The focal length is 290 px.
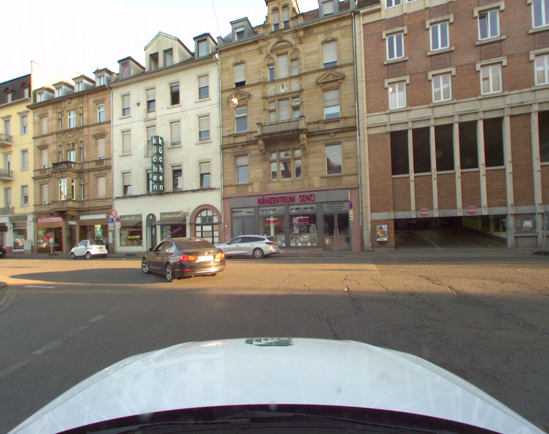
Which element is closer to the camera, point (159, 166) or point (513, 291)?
point (513, 291)

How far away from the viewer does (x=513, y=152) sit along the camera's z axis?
18082mm

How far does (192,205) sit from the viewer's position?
80.7ft

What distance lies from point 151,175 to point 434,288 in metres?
25.5

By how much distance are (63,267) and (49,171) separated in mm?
20537

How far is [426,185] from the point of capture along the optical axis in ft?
63.7

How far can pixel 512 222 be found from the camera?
1779 centimetres

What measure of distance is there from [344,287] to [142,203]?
926 inches

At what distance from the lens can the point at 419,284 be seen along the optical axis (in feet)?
24.6

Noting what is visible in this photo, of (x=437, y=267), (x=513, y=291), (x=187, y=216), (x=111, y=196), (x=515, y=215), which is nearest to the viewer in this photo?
(x=513, y=291)

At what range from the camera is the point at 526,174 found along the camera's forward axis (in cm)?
1782

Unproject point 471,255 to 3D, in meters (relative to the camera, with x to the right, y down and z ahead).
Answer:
(10.79, 2.08, 16.31)

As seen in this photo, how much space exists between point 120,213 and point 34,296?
20.6m

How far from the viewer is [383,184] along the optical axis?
20.1m

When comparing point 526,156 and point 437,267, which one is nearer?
point 437,267

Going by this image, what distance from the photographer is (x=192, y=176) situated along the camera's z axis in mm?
24679

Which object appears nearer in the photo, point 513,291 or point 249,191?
point 513,291

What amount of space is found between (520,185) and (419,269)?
1276cm

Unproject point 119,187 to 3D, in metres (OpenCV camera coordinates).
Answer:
(-14.64, -2.73, 27.12)

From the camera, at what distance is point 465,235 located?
24036 mm

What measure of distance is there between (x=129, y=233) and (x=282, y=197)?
15722mm

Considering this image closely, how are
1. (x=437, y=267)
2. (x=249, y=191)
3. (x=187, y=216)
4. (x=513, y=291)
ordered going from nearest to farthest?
(x=513, y=291), (x=437, y=267), (x=249, y=191), (x=187, y=216)

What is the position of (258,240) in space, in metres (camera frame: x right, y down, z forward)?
(-1.04, 1.48, 18.02)
